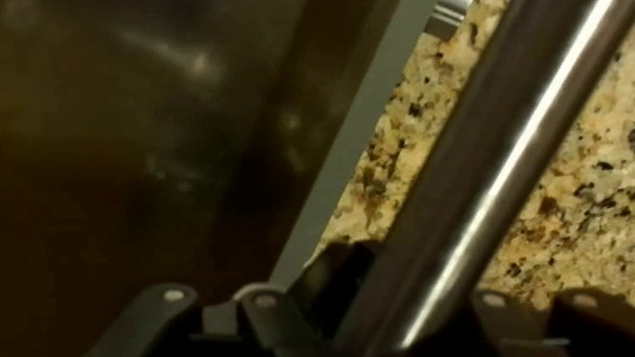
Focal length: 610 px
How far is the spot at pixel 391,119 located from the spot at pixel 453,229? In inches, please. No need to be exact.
8 in
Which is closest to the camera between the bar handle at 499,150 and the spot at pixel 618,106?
The bar handle at 499,150
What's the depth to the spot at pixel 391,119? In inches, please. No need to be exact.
13 in
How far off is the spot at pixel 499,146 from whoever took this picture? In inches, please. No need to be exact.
4 in
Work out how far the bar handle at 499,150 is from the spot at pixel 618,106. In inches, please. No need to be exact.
10 in
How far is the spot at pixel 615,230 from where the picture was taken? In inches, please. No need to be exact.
14 in
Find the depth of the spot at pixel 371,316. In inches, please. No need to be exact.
5 in
